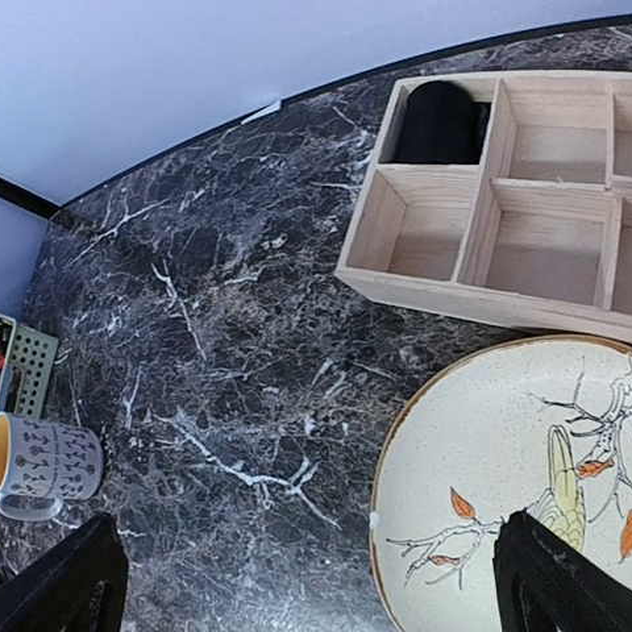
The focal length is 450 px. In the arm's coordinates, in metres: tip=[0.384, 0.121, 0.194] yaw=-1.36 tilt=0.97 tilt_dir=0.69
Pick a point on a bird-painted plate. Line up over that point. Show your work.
Bird-painted plate: pixel (574, 431)
Where the gripper would land: (482, 502)
Gap right in the image ≈ 0.056 m
Gap up in the image ≈ 0.033 m
Image right, in the arm's axes = (cos(yaw), sin(yaw)) = (cos(-1.36), sin(-1.36)) = (0.209, -0.978)
Image up, in the arm's axes = (-sin(yaw), cos(yaw)) = (0.978, 0.209)
Move = gap right × image right + gap up × image up = 0.056 × (0.209, -0.978) + 0.033 × (0.978, 0.209) = (0.044, -0.048) m
Goal = tip + move = (0.384, 0.121) + (0.044, -0.048) = (0.428, 0.073) m
Distance to move = √(0.044² + (-0.048)²) = 0.065 m
Lined up before moving (within 0.02 m)? 0.065 ≥ 0.02, so no
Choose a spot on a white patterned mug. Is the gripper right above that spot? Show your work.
White patterned mug: pixel (38, 460)
Where the gripper would land: (482, 502)
Gap right in the image ≈ -0.402 m
Gap up in the image ≈ 0.020 m
Image right, in the arm's axes = (cos(yaw), sin(yaw)) = (cos(-1.36), sin(-1.36)) = (0.209, -0.978)
Image up, in the arm's axes = (-sin(yaw), cos(yaw)) = (0.978, 0.209)
Move = gap right × image right + gap up × image up = -0.402 × (0.209, -0.978) + 0.020 × (0.978, 0.209) = (-0.064, 0.397) m
Goal = tip + move = (0.384, 0.121) + (-0.064, 0.397) = (0.320, 0.518) m
Distance to move = √((-0.064)² + 0.397²) = 0.402 m
Lined up (within 0.02 m)? 0.402 ≥ 0.02, so no
